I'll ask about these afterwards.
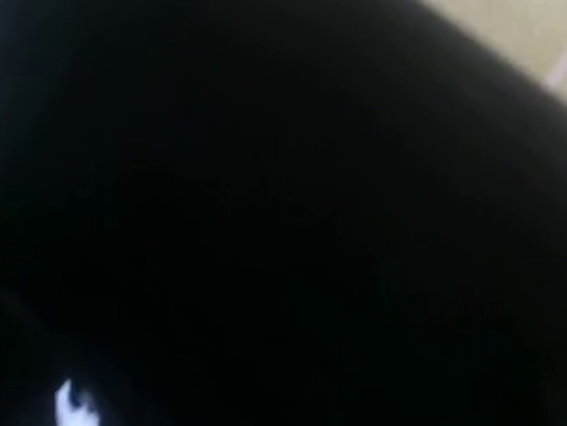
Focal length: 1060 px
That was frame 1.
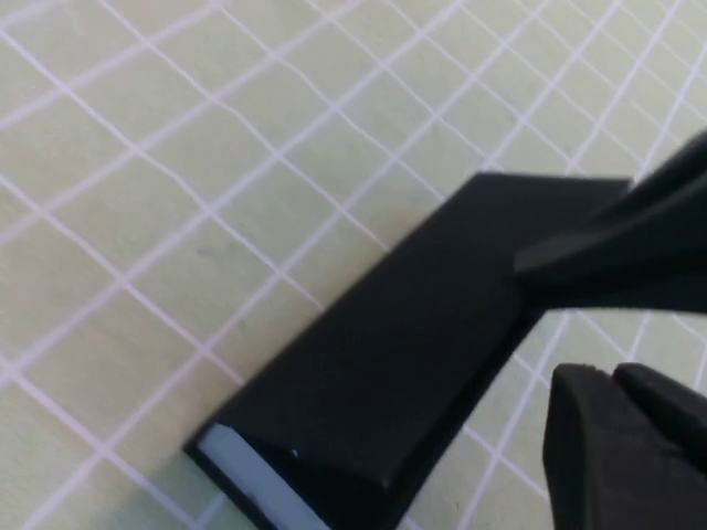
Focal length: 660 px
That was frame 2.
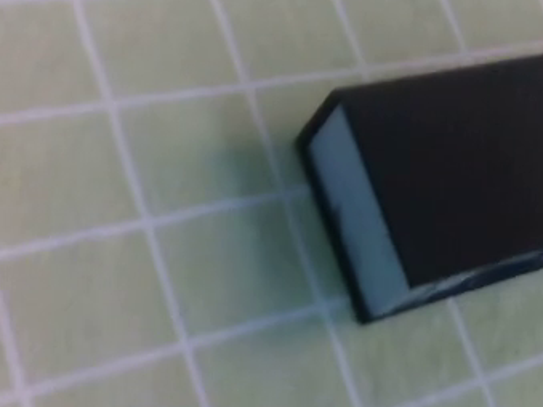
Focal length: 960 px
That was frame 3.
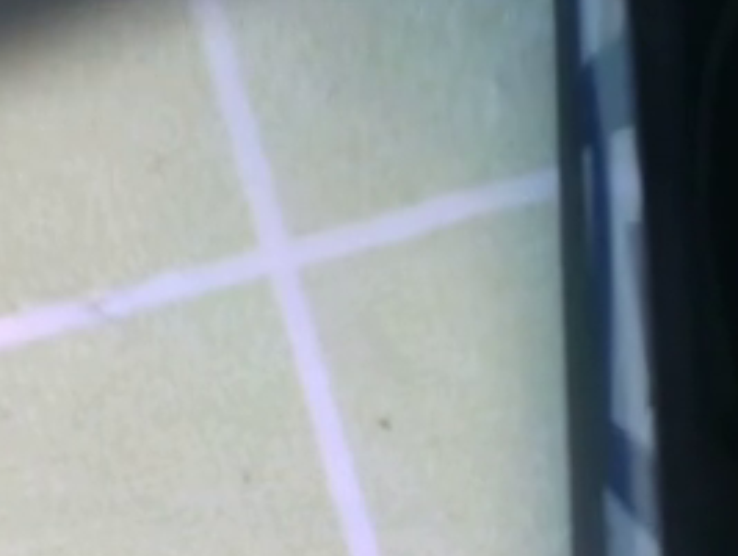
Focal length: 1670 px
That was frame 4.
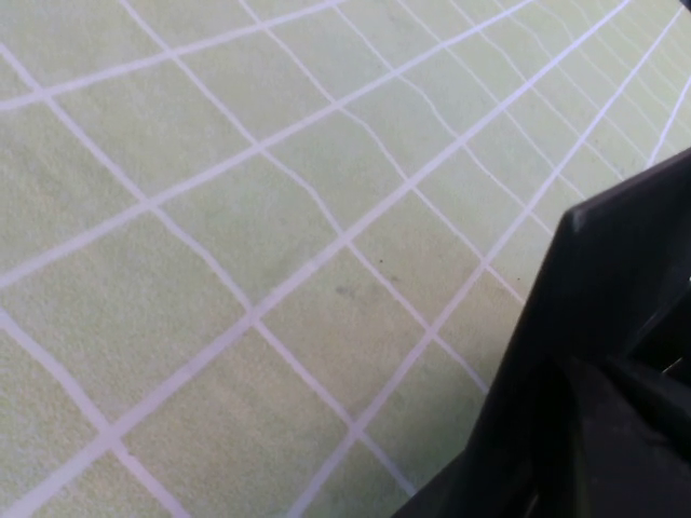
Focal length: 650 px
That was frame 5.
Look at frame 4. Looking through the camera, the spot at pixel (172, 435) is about seventeen centimetres away.
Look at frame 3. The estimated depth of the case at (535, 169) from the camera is thirty-one centimetres.
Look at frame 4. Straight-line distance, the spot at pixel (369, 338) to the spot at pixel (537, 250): two centimetres.
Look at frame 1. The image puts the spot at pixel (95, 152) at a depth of twenty-one centimetres.
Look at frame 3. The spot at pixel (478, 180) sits thirty-one centimetres from the camera.
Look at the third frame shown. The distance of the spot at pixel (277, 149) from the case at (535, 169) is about nine centimetres.
